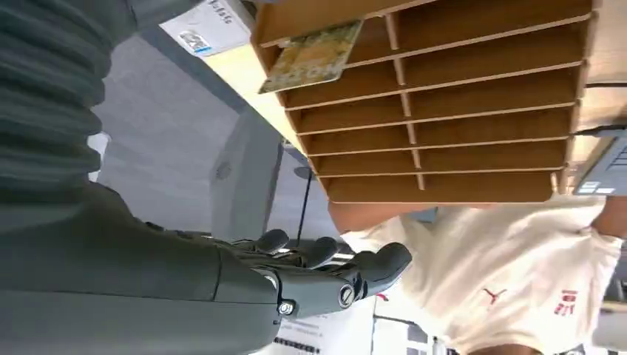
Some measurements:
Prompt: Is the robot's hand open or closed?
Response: The hand is open, with its fingers extended.

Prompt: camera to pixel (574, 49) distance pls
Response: Around 0.170 m.

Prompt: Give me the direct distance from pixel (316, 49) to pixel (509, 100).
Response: Around 0.123 m.

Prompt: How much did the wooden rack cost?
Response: Can't tell from the photo.

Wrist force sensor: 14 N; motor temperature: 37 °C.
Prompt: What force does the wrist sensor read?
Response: 14 N

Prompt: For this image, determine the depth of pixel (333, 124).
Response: Around 0.254 m.

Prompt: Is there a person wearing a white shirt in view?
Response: Yes, a person in a white shirt is in view.

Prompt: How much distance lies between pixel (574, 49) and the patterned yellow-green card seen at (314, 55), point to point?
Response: Around 0.140 m.

